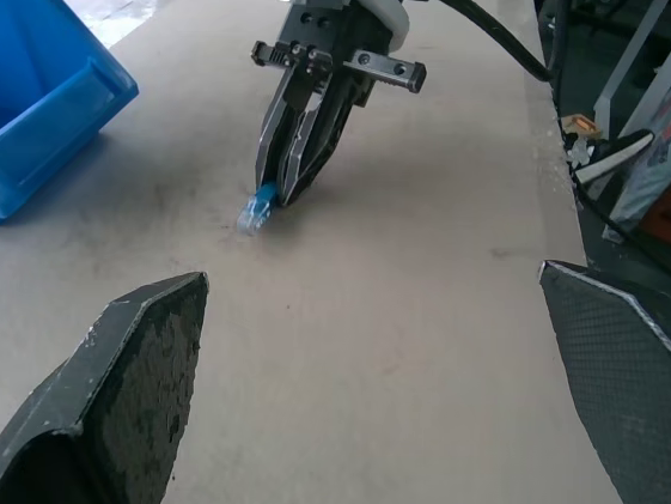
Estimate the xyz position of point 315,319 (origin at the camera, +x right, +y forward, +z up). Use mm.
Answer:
(-9, 209, -30)

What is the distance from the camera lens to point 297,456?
16.6 centimetres

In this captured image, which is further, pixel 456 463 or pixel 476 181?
pixel 476 181

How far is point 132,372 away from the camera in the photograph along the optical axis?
6.5 centimetres

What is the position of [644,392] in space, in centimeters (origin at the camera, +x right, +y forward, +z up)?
(4.4, 6.6, -2.0)

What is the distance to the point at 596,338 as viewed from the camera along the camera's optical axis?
79 millimetres

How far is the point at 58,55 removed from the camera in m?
0.235

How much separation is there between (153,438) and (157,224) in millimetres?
186

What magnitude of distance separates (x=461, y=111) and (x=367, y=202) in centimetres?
13.6

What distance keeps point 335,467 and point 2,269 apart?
173 millimetres

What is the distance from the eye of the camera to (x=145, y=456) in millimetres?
69

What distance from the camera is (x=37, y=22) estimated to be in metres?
0.222

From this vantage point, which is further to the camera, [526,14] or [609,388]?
[526,14]

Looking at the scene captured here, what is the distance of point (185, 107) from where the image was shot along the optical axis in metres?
0.319

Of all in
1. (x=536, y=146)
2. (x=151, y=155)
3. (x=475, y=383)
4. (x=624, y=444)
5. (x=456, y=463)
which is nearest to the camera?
(x=624, y=444)

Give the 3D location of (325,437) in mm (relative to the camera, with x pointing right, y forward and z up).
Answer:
(-4, 171, -68)

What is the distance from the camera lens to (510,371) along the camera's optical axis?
0.647 ft

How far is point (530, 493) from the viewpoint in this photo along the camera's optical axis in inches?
6.39

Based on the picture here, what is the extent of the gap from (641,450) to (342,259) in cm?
17.5

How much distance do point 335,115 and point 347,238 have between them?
0.206 ft

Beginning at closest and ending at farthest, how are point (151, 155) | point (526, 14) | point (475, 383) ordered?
point (475, 383) → point (151, 155) → point (526, 14)

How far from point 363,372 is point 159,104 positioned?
23.4 centimetres
